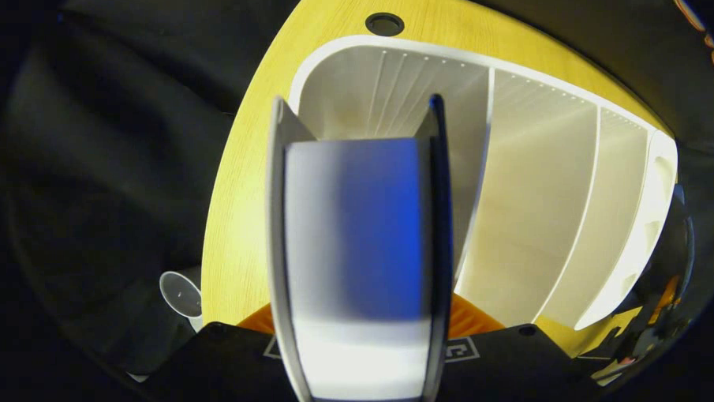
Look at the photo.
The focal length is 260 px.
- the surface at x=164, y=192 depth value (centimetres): 50
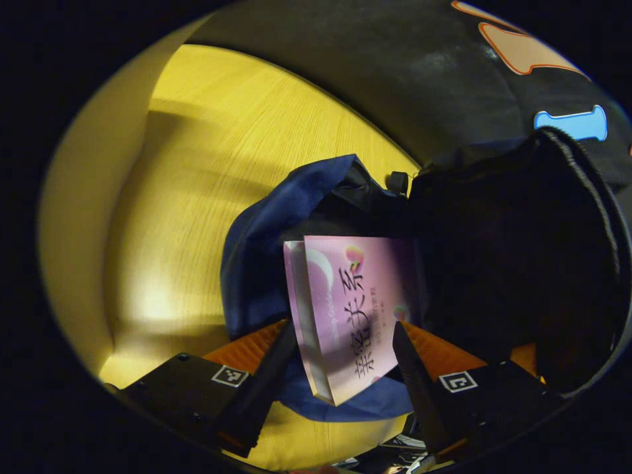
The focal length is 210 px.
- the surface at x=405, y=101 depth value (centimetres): 27
